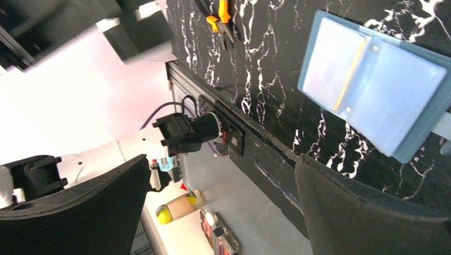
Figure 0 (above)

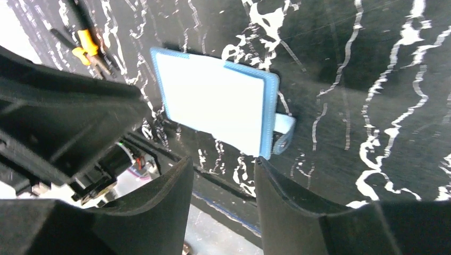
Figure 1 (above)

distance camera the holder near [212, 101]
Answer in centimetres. 25.7 cm from the camera.
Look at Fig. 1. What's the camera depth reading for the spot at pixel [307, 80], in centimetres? I'd say 18.8 cm.
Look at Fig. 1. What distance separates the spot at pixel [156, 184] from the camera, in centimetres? Approximately 9.4 cm.
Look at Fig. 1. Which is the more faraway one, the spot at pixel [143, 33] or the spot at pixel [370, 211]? The spot at pixel [143, 33] is further away.
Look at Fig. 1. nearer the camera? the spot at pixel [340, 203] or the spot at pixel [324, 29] That's the spot at pixel [324, 29].
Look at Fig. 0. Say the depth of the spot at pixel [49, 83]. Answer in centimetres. I'd estimate 64.5 cm.
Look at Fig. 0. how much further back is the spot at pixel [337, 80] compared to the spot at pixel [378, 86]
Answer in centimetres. About 3.7 cm.
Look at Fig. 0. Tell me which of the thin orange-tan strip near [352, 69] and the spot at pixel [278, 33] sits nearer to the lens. The thin orange-tan strip near [352, 69], I think.
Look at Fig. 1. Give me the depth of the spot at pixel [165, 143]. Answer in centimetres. Estimated at 40.9 cm.
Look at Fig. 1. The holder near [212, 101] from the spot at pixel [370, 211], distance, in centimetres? The distance is about 22.9 cm.
